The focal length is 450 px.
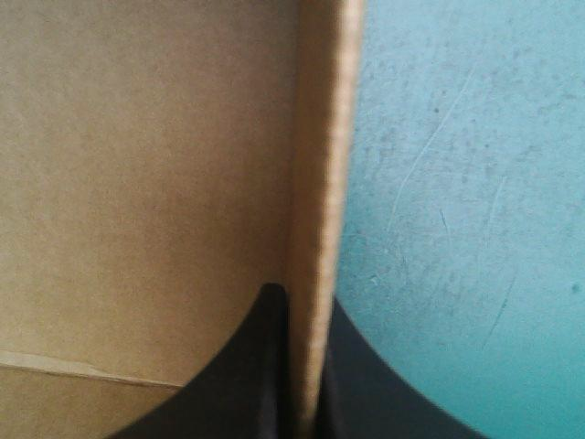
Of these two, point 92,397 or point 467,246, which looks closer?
point 92,397

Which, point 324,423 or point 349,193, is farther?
point 349,193

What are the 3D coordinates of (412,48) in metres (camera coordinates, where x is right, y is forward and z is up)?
(0.061, 0.228, 0.075)

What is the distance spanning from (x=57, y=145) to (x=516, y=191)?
0.700 feet

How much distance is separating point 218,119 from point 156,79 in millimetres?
26

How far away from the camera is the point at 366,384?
0.075 metres

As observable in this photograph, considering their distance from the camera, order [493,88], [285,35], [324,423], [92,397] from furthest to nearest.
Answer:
[493,88], [92,397], [285,35], [324,423]

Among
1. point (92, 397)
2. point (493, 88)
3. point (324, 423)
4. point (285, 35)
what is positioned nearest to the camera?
point (324, 423)

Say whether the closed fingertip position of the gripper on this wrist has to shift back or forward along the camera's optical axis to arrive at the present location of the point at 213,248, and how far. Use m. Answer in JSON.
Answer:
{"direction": "forward", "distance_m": 0.061}

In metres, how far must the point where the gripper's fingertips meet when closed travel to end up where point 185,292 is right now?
0.082

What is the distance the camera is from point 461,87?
229 mm

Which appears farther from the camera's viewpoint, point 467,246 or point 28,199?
point 467,246

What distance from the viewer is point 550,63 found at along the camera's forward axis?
22.8 centimetres

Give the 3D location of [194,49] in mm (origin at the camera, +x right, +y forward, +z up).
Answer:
(-35, 165, 54)

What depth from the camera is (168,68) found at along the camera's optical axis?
0.167 m

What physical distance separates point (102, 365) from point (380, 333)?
0.444 feet

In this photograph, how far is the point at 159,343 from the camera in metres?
0.198

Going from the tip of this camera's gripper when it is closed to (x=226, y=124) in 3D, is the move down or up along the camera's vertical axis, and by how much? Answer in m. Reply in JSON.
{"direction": "up", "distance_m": 0.060}

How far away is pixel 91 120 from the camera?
0.569ft

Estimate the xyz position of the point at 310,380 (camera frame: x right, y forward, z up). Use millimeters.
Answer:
(4, 88, -35)

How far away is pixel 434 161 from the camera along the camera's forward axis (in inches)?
9.09

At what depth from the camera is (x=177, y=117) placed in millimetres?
171

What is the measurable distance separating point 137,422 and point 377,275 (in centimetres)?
18.7

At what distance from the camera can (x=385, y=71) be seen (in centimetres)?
22.9

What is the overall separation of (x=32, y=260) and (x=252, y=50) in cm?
12.6

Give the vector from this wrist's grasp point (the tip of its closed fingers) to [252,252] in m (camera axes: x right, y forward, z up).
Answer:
(-0.017, 0.060, 0.010)
